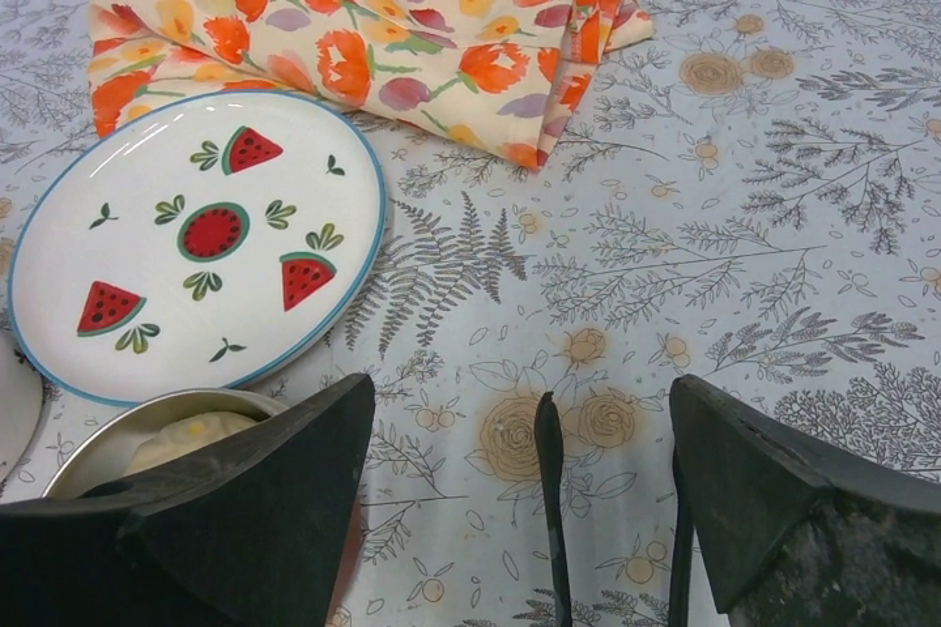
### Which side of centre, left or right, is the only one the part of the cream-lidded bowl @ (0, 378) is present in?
left

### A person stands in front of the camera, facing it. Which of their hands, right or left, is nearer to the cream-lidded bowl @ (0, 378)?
right

